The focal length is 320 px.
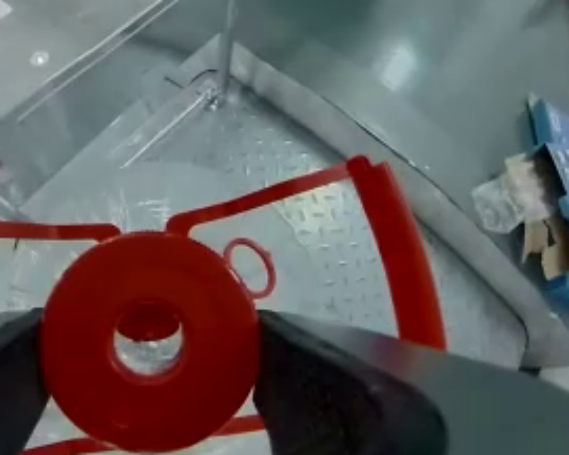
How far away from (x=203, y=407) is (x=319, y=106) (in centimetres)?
67.5

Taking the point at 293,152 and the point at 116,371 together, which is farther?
the point at 293,152

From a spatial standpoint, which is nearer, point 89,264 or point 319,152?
point 89,264

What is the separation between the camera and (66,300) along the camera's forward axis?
2.76 inches

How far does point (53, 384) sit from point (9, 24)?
134.7 cm

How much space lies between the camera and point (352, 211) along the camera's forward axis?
72.0cm

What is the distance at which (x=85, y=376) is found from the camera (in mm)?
71

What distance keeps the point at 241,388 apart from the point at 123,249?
0.05m

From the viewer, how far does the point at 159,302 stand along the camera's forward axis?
0.266ft

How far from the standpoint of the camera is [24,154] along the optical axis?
258 millimetres

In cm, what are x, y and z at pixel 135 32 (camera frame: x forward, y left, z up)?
(29.0, 15.6, 22.2)

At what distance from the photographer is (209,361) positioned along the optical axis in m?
0.09

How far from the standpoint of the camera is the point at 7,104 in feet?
2.15

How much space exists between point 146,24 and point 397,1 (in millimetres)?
913

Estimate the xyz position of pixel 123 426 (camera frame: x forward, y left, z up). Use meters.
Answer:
(0.074, 0.038, -0.056)

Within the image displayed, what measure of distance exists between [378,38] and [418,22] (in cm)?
22.0

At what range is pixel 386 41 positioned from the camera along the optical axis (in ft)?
2.61

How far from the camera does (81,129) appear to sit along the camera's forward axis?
322 millimetres

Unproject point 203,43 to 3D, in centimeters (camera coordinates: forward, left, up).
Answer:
(45.3, 11.5, 29.8)

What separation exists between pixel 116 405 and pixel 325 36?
0.84 m

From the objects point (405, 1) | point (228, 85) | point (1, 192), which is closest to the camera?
point (1, 192)

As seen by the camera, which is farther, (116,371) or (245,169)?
(245,169)

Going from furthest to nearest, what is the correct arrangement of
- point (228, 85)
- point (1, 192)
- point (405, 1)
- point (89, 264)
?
1. point (405, 1)
2. point (228, 85)
3. point (1, 192)
4. point (89, 264)
